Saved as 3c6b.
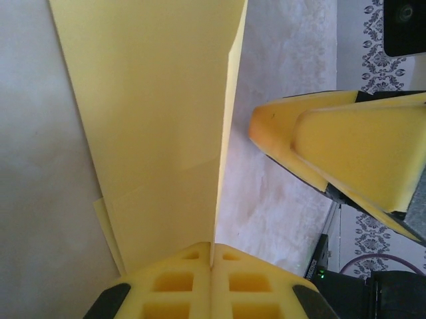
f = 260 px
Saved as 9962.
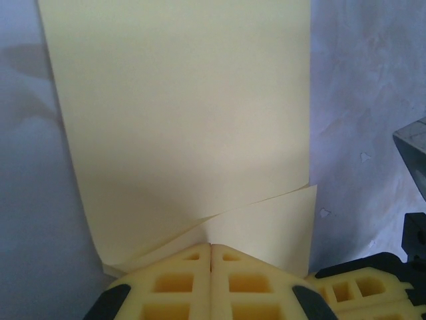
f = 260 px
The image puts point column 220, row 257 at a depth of 8.0cm.
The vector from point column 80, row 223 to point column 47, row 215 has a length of 0.8cm.
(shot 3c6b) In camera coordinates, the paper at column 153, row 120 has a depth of 8.9cm.
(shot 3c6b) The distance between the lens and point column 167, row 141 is 9.3cm.
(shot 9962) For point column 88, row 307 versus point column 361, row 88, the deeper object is point column 361, row 88.
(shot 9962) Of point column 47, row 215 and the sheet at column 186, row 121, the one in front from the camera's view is point column 47, row 215.
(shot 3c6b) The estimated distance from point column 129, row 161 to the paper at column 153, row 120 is 1.6cm.
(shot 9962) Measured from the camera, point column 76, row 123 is 6.4cm away.
